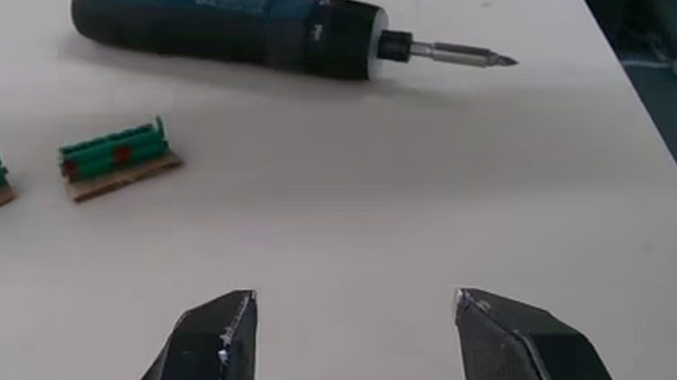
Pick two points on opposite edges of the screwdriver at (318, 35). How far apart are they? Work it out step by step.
Actual span ≈ 23.6 cm
Edges: (73, 5), (513, 60)
Span in pixels = √((513 − 73)² + (60 − 5)²) = 443 px
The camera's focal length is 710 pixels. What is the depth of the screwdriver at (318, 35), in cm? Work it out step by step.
Depth = focal length × actual span / span in pixels = 710 × 23.6 / 443 = 37.8 cm
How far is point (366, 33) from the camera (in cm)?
34.3
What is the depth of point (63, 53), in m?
0.399
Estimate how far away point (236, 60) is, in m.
0.375
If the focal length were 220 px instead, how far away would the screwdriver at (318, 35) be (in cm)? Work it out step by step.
Depth = focal length × actual span / span in pixels = 220 × 23.6 / 443 = 11.7 cm
